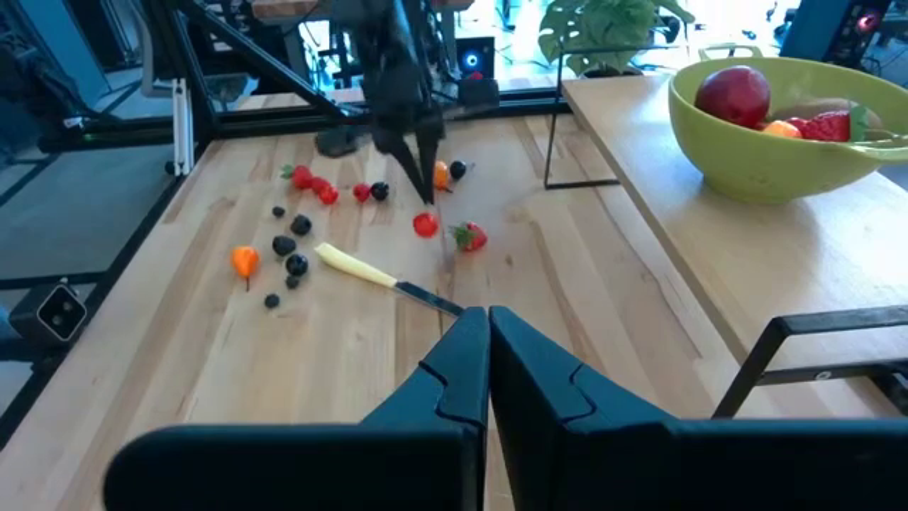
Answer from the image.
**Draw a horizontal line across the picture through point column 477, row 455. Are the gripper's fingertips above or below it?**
above

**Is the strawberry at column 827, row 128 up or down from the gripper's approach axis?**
up

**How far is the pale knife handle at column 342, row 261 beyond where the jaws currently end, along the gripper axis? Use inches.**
14.9 inches

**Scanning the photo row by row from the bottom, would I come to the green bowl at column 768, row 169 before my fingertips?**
no

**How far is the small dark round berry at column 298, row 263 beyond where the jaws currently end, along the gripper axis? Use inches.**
14.5 inches

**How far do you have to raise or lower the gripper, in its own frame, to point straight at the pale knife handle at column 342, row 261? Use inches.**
5.2 inches down

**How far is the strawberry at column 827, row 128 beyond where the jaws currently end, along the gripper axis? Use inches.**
7.1 inches

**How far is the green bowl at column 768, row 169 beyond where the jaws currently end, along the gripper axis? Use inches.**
7.3 inches

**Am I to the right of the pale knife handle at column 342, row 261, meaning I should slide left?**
yes

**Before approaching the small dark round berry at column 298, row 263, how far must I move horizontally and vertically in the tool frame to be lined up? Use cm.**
17.5 centimetres left, then 13.1 centimetres down

